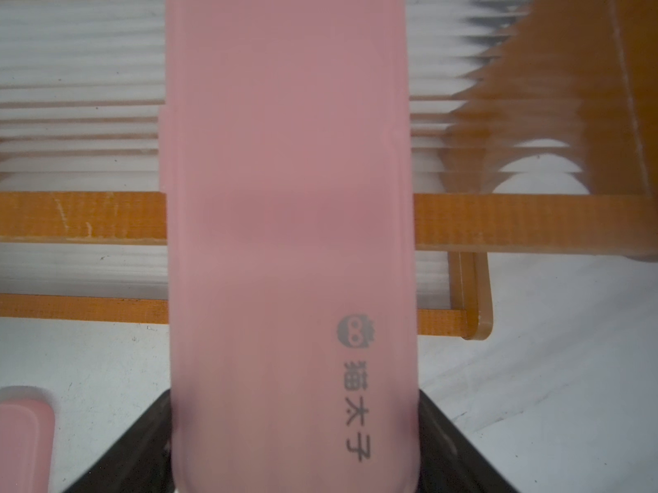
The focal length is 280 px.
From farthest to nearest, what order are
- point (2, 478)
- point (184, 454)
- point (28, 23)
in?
point (28, 23) > point (2, 478) > point (184, 454)

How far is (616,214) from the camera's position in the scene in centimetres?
11.4

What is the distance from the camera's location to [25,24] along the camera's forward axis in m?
0.29

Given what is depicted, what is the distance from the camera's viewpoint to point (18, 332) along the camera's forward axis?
8.92 inches

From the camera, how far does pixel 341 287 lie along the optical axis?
7.8 cm

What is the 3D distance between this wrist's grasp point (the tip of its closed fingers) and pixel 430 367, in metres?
0.19

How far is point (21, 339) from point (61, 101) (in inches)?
9.46

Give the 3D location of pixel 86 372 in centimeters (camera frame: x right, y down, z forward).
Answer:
(-22.1, 10.7, 22.5)

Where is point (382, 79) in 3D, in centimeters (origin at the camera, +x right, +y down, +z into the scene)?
(1.5, -4.5, 8.2)

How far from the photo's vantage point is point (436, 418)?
0.08 meters

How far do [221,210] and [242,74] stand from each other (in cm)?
3.8

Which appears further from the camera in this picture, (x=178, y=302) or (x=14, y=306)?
(x=14, y=306)

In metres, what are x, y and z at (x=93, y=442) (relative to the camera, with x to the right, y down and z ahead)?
(-0.204, 0.159, 0.215)

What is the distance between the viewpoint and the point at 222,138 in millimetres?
76

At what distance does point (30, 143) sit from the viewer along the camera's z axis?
0.861ft

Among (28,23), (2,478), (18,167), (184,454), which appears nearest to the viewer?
(184,454)

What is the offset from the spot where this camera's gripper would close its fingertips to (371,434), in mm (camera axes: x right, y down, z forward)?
(22, -4, -19)

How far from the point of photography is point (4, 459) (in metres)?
0.20

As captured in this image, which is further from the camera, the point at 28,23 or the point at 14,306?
the point at 28,23

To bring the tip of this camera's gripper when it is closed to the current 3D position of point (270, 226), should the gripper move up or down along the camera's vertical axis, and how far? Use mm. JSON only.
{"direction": "up", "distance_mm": 56}

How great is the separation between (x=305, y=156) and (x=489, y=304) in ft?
0.68

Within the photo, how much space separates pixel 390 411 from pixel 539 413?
0.812 feet

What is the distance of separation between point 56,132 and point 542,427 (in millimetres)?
533

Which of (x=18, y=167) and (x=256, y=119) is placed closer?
(x=256, y=119)

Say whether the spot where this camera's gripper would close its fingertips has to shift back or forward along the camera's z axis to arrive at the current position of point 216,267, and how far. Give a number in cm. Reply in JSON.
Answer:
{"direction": "back", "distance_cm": 2.1}

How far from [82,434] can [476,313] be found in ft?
1.13

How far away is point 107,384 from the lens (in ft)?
0.74
